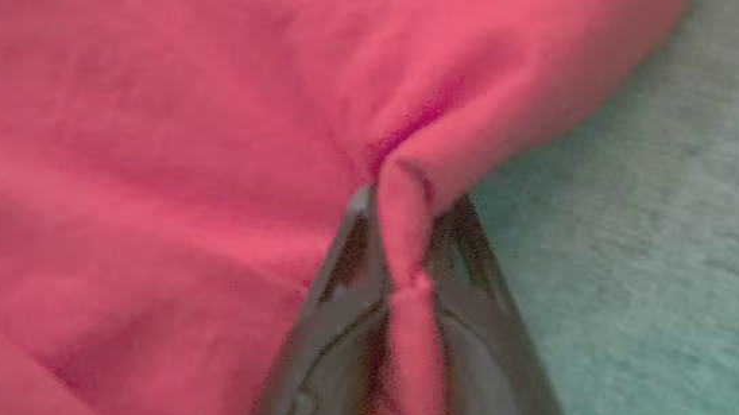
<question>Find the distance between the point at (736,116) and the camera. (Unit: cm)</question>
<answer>9.3 centimetres</answer>
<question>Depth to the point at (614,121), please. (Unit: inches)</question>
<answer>3.9 inches</answer>
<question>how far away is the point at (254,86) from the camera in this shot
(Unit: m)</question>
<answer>0.103 metres</answer>
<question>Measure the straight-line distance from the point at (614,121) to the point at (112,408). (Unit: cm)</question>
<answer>8.1 centimetres</answer>
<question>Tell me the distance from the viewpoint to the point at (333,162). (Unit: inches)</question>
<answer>3.9 inches</answer>
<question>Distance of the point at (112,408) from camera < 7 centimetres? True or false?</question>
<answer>false</answer>
